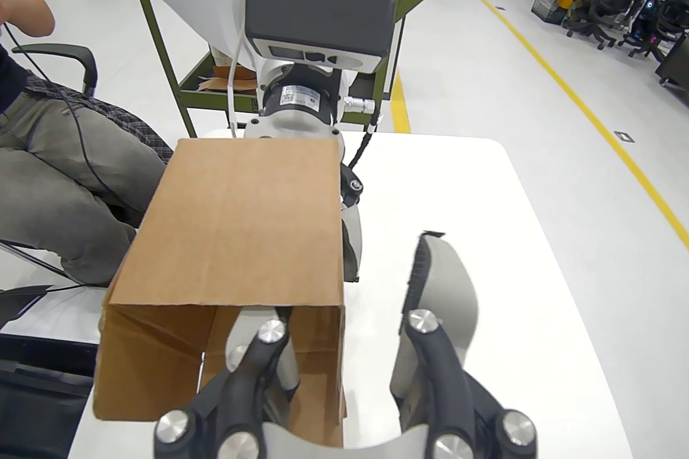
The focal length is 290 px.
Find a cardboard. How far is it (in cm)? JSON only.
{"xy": [241, 223], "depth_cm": 11.5}
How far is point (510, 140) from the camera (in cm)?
157.2
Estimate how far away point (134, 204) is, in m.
0.652
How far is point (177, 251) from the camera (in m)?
0.109
